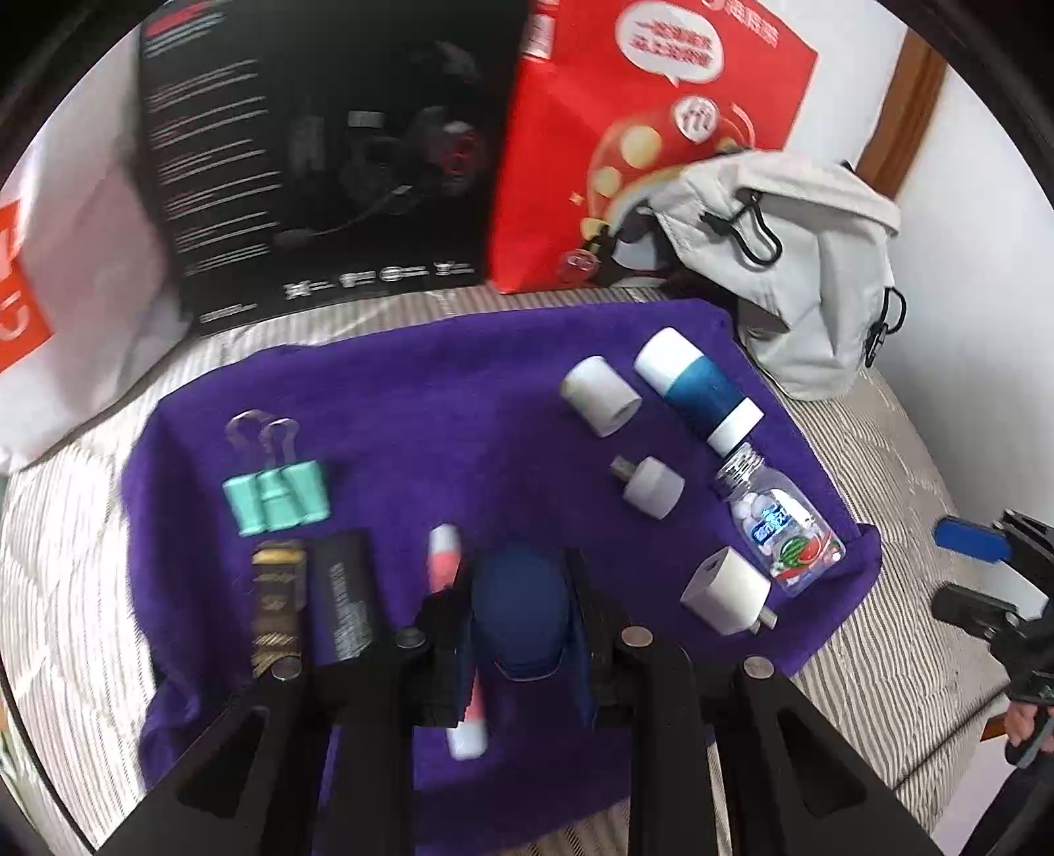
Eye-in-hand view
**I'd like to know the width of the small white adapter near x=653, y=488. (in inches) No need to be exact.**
1 in

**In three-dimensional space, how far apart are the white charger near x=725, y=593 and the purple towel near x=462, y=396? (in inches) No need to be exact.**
6 in

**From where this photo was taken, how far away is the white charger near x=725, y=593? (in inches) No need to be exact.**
6 in

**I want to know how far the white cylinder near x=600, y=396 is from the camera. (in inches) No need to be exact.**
8 in

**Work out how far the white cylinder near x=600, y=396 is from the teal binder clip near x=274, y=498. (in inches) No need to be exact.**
6 in

